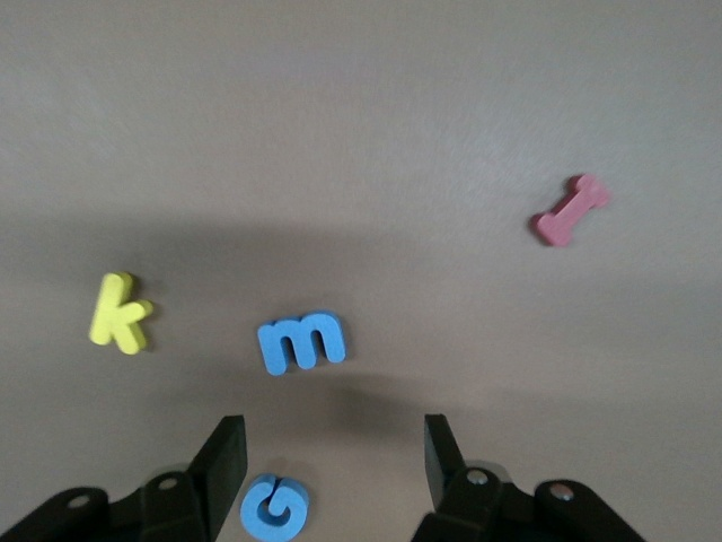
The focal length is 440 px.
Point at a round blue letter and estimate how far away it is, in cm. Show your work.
Position in the image: (273, 509)
Edges: (240, 508), (308, 508)
Apparent size = 308 - 240 = 68 px
Real size ≈ 3.2 cm
Depth = focal length · real size / apparent size = 440 · 3.2 / 68 = 20.7 cm
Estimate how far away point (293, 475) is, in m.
0.214
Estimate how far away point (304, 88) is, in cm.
18.9
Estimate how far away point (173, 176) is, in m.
0.195
